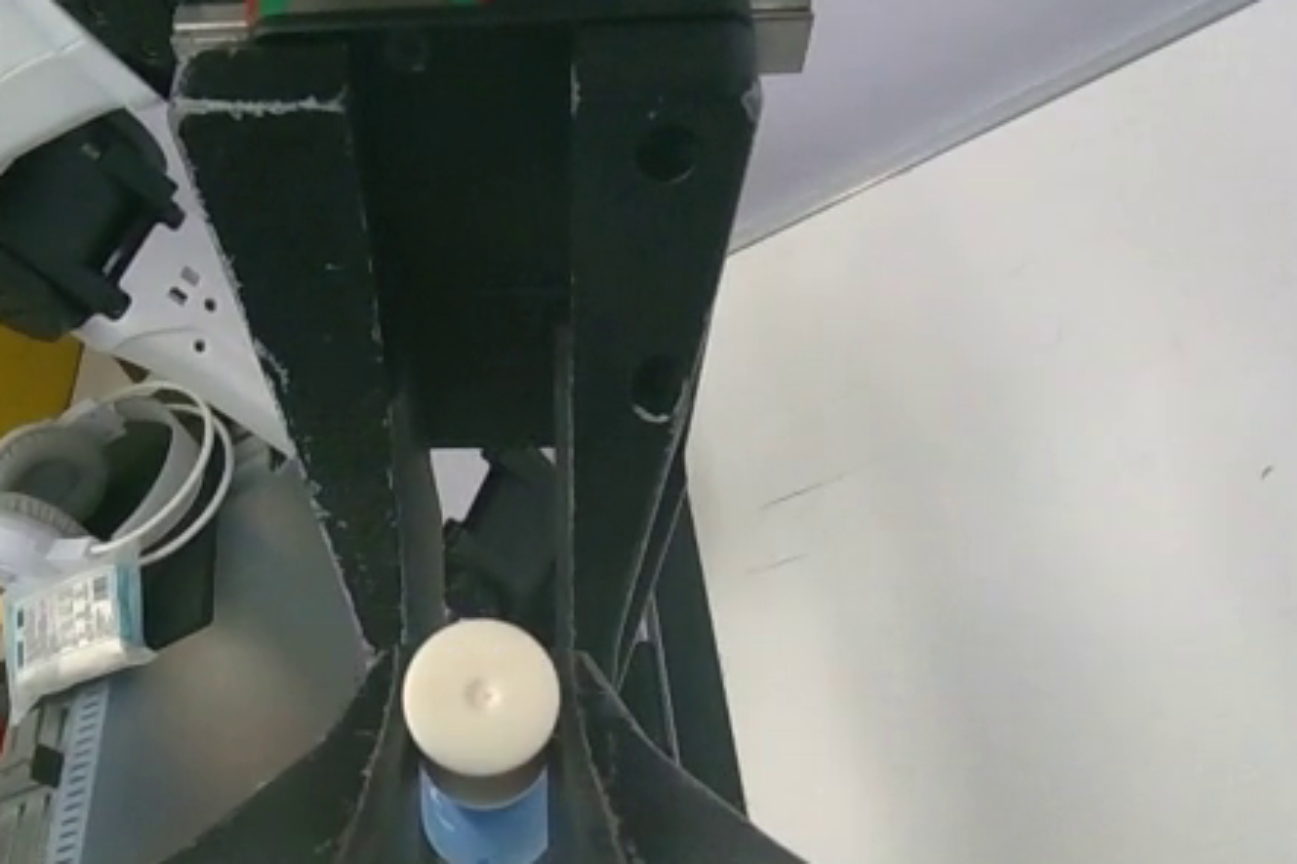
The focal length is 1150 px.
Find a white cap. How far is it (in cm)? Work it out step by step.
Location: (478, 683)
Opposite edges: (402, 698), (557, 698)
Size in the image = 557 − 402 = 155 px
Real size ≈ 1.5 cm
Distance = focal length × real size ÷ size in the image = 1150 × 1.5 ÷ 155 = 11.1 cm
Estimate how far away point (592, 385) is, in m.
0.154
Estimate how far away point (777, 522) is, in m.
0.647
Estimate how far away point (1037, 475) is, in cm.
57.5
